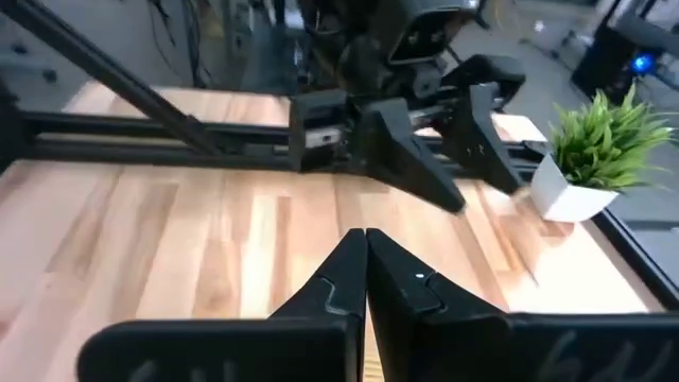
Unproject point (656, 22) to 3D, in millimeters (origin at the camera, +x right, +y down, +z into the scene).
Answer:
(2488, -1311, 2687)

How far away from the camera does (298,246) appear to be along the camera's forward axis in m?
0.364

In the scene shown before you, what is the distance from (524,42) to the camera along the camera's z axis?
325.6cm

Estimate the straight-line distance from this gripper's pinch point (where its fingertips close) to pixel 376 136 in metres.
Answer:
0.129

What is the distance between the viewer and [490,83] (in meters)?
0.252

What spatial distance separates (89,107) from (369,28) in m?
0.425

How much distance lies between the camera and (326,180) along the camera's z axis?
0.441 m

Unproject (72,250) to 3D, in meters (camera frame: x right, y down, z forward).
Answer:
(-0.252, 0.057, 0.325)

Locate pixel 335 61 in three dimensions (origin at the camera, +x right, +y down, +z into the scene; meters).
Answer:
(-0.002, -0.101, 0.269)

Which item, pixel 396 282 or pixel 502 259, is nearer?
pixel 396 282

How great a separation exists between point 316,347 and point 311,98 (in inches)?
7.84

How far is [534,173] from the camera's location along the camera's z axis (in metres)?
0.489

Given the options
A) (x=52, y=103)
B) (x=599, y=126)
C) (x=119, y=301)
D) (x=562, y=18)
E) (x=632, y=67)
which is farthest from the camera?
(x=562, y=18)

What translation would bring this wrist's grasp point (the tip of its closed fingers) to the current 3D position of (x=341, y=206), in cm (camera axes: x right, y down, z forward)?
(-0.7, 0.0, 30.4)

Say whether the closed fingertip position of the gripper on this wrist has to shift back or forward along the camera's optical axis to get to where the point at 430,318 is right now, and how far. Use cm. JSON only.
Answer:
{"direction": "back", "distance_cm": 5.1}

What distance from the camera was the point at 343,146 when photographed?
0.766ft

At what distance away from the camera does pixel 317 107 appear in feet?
0.715

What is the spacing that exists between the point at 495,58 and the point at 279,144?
0.278 meters

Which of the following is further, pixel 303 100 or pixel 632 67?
pixel 632 67

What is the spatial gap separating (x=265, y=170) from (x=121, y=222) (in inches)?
6.59

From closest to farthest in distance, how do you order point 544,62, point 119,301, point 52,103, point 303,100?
point 303,100 → point 119,301 → point 52,103 → point 544,62

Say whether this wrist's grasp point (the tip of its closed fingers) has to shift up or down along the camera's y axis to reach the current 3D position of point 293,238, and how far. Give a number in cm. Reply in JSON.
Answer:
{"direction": "down", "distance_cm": 3.2}

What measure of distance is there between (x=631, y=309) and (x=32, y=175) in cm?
66.9

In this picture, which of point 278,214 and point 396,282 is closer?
point 396,282

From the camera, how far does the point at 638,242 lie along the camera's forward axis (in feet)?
1.376

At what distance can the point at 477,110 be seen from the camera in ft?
0.802

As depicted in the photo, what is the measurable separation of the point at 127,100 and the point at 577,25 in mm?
4561
